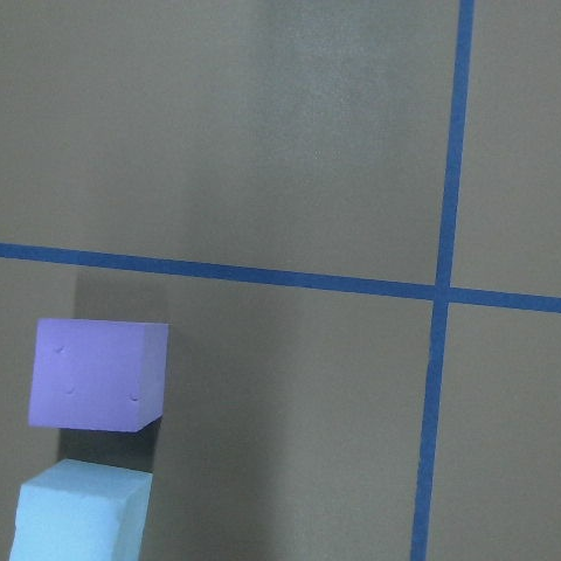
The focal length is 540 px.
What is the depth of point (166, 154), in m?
0.373
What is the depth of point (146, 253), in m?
0.367
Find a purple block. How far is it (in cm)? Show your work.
Pixel: (97, 380)
Edge pixels: (34, 371), (164, 379)
Size in the image = sqrt((164 - 34)^2 + (379 - 371)^2) = 130 px
Actual size ≈ 7.9 cm
Distance = focal length * actual size / size in the image = 540 * 7.9 / 130 = 32.8 cm
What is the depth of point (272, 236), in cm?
36.5
